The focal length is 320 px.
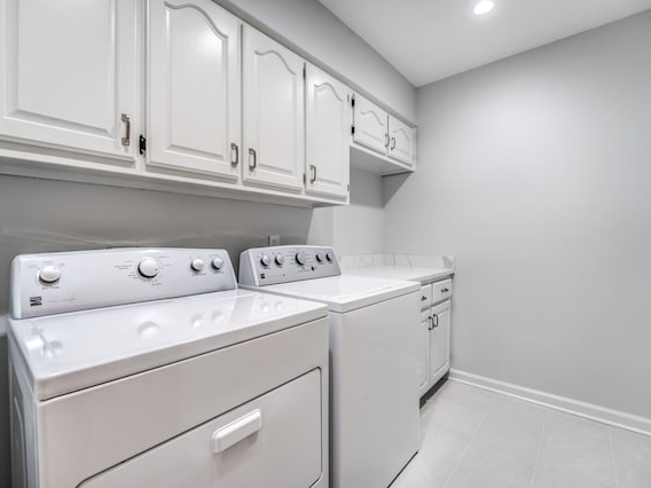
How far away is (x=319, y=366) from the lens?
105 cm

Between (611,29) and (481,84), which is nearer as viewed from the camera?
(611,29)

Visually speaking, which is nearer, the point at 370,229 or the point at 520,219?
the point at 520,219

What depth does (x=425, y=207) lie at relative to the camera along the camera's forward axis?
276 centimetres

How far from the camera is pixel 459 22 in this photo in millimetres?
1957

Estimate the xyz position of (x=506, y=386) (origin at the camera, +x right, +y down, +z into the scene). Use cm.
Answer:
(135, 106, 237)

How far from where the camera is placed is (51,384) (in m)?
0.52

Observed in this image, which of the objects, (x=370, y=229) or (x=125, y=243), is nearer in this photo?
(x=125, y=243)

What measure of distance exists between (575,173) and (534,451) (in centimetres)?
172

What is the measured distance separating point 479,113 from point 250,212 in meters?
1.97

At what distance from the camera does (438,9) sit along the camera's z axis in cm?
185

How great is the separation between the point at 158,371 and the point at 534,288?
8.07 ft

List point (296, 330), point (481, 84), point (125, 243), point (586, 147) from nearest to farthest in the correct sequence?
point (296, 330), point (125, 243), point (586, 147), point (481, 84)

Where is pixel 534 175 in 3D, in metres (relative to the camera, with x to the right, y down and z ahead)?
(1.49, -0.48, 2.26)

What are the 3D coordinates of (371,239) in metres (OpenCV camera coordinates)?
(0.42, -0.04, 2.86)

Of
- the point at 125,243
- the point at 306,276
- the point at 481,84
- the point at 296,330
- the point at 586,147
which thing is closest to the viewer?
the point at 296,330

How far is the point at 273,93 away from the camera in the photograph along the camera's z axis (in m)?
1.51

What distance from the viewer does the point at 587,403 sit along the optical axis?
6.83ft

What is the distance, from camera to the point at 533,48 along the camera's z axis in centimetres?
224

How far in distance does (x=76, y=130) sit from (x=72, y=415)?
32.3 inches

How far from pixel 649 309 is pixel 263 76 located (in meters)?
2.54

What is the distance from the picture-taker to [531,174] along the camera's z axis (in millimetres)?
2273

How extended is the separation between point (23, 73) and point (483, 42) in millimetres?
2485
